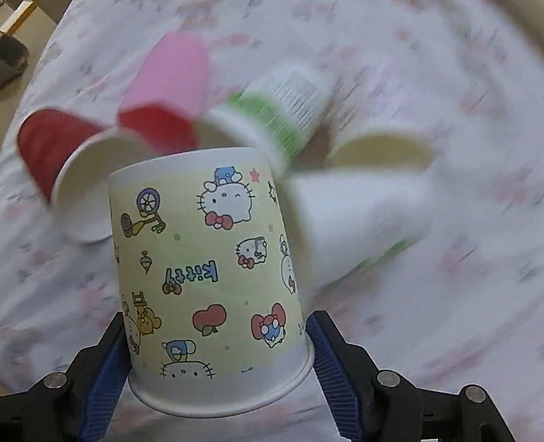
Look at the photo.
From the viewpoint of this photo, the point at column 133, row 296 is 9 centimetres away.
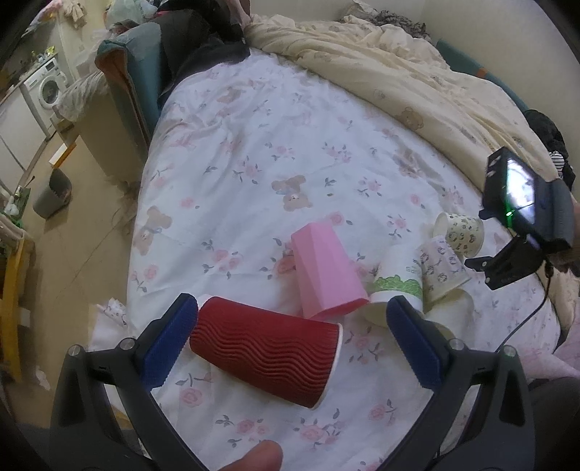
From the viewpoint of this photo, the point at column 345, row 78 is 46 centimetres away.
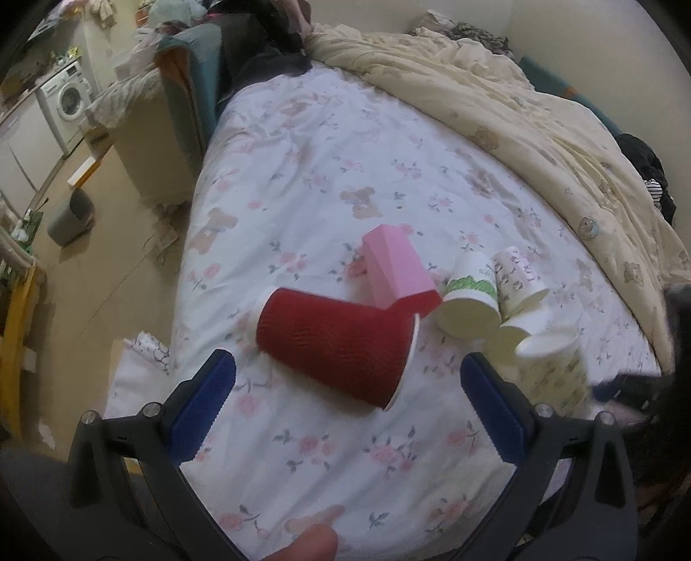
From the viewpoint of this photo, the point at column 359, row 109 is 49 centimetres away.
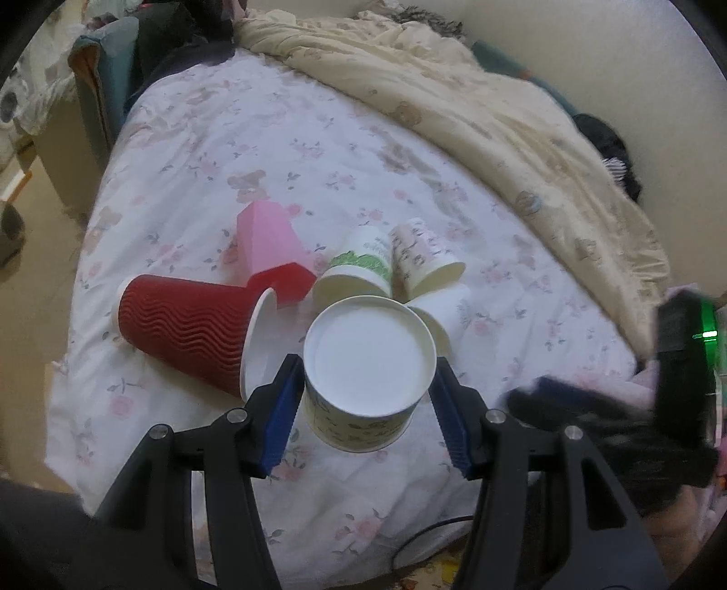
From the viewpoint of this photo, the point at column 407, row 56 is 61 centimetres away.
